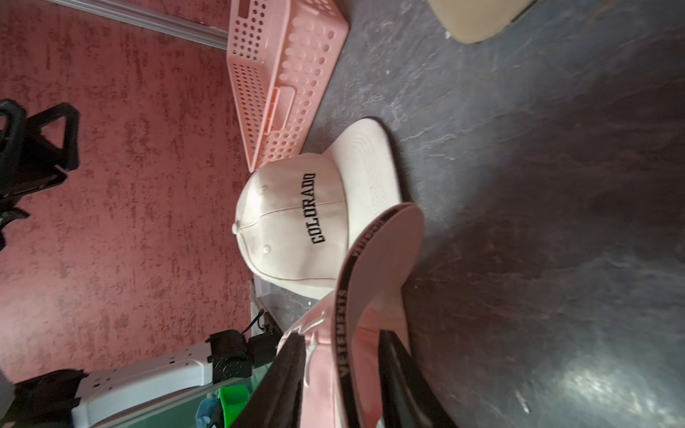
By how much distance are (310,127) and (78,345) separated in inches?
31.77

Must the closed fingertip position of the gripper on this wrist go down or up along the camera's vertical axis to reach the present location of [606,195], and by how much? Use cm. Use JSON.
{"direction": "up", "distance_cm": 5.7}

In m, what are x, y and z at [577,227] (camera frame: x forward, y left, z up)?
(0.132, -0.132, -0.009)

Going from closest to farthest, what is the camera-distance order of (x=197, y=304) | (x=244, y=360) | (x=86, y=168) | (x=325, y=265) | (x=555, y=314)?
(x=555, y=314) → (x=325, y=265) → (x=244, y=360) → (x=86, y=168) → (x=197, y=304)

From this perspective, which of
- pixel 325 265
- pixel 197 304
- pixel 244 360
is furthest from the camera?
pixel 197 304

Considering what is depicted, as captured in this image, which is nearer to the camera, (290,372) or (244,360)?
(290,372)

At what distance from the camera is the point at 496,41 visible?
16.1 cm

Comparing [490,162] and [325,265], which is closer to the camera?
[490,162]

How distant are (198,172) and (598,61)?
2.734 ft

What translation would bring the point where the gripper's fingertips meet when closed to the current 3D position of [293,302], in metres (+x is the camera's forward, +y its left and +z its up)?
(0.408, 0.095, -0.130)

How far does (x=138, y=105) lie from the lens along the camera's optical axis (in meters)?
0.651

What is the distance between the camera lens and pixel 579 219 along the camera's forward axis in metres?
0.130

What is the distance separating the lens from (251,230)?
0.301 m

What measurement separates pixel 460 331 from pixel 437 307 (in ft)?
0.078

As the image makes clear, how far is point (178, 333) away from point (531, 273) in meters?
0.912

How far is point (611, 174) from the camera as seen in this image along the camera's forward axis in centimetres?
12.0

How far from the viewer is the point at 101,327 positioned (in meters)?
0.643

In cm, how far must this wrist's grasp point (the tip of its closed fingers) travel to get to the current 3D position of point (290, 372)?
2.5

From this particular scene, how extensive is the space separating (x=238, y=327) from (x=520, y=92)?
0.950m

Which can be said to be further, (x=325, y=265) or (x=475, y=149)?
(x=325, y=265)

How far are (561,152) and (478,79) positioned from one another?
2.84 inches

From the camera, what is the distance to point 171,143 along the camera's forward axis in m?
0.697

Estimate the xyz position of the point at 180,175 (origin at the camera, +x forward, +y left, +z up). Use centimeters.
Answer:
(71.3, 46.7, 9.4)

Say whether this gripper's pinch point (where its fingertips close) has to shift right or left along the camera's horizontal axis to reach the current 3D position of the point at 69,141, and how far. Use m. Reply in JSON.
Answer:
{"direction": "left", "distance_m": 0.335}

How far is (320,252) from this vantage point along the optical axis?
0.948 ft

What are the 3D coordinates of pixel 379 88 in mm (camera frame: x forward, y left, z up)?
(257, -45, 121)

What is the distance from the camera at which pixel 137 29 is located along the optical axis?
0.638 m
